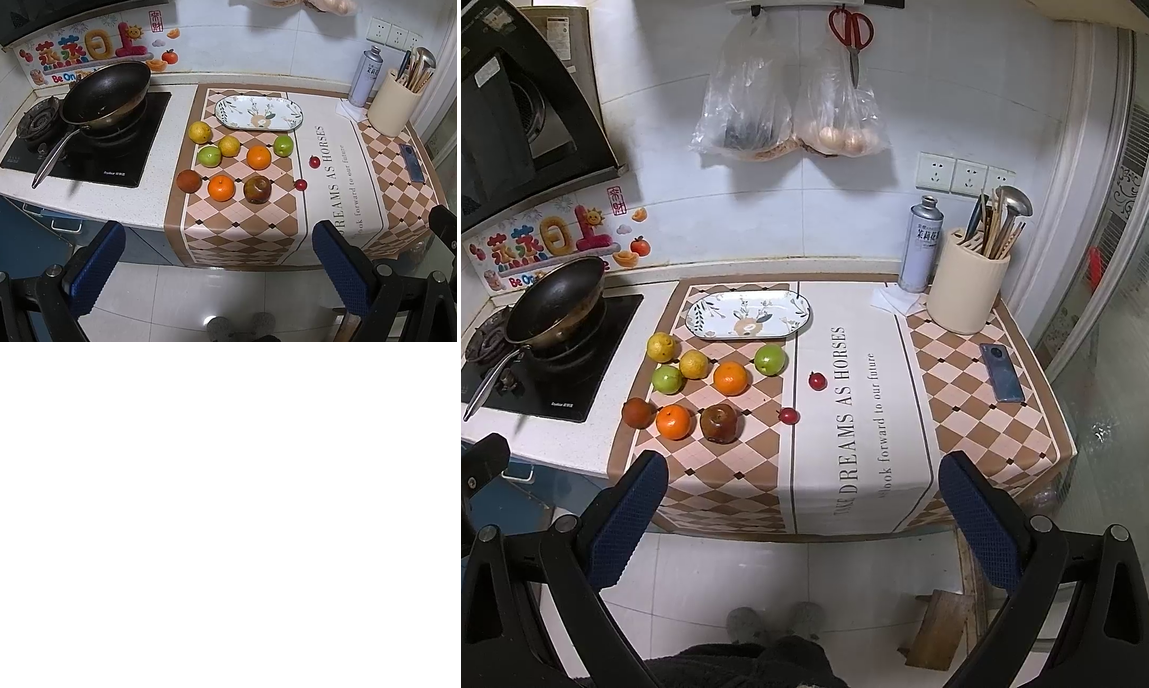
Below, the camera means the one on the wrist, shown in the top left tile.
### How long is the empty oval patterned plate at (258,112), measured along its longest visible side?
Roughly 28.7cm.

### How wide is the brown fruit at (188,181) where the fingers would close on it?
Best guess: 6.0cm.

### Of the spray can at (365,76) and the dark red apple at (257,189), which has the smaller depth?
That would be the dark red apple.

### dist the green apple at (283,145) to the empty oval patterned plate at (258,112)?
~18.2cm

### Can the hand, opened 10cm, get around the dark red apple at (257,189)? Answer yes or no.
Yes.

